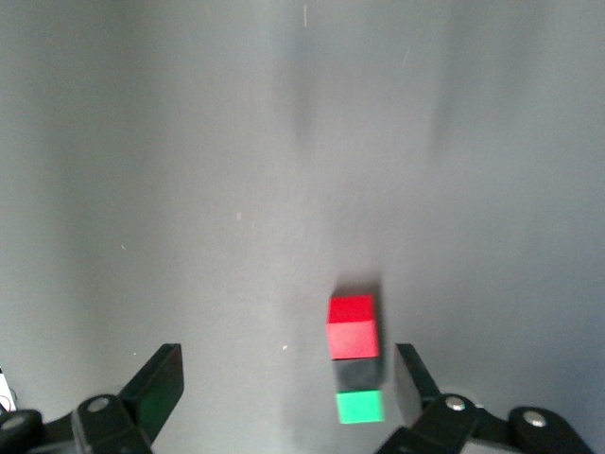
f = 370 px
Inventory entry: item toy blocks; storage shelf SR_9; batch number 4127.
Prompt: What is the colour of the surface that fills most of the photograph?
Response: Grey

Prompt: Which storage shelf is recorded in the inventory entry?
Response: SR_9

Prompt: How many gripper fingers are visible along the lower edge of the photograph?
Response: Two fingers

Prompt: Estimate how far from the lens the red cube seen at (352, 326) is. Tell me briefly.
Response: I'd say 11.2 in.

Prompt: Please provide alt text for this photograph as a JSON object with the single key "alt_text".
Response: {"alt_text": "A robot gripper's view of red, black and green blocks in a line on a plain grey surface."}

